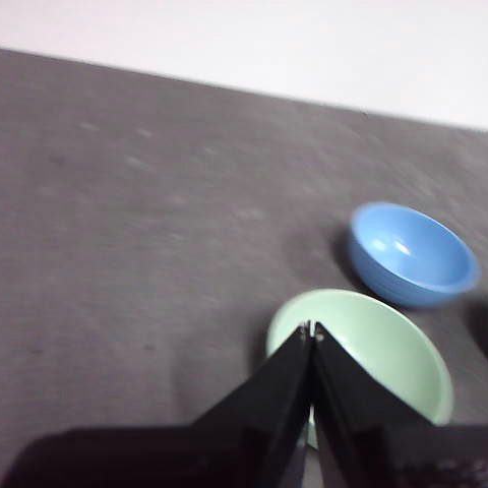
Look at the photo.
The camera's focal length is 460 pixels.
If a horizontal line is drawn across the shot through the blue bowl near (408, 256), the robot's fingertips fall below it.
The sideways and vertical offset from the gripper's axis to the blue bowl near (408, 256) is 4.4 inches to the right and 5.0 inches down.
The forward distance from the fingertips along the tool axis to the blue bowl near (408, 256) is 14.9 inches.
